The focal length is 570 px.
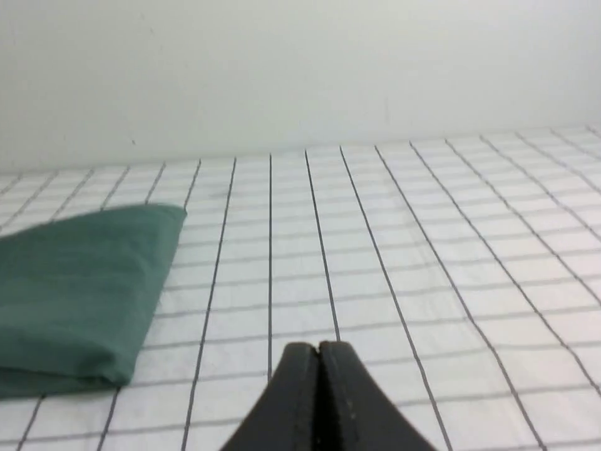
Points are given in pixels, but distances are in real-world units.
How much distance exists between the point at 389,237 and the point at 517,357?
189mm

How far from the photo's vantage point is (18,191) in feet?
2.34

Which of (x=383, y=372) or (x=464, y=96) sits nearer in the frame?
(x=383, y=372)

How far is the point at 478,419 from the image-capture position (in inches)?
12.53

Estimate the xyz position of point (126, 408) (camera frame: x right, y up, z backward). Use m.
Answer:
(-0.107, -0.113, -0.349)

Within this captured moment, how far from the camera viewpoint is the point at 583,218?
1.759 ft

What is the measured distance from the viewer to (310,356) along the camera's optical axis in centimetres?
10.5

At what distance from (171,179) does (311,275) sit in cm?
31.0

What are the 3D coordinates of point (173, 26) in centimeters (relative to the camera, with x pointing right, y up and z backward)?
(-15.6, 24.3, -70.2)

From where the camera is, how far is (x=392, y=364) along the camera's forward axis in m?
0.36

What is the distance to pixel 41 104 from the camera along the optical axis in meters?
0.74

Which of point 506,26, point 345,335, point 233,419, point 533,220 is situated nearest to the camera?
point 233,419

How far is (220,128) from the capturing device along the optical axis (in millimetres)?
769

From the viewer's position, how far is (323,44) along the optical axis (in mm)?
723

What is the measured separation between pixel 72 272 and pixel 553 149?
0.57 metres

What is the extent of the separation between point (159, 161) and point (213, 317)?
405 millimetres

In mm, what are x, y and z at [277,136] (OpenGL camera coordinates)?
(-32, 122, -778)

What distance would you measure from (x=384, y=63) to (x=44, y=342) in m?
0.55

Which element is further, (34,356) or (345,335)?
(345,335)

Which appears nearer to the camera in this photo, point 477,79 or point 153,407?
point 153,407

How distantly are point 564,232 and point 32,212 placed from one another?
1.837ft

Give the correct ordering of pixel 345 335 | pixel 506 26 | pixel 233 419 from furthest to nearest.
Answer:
pixel 506 26
pixel 345 335
pixel 233 419

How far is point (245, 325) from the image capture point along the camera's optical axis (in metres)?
0.42
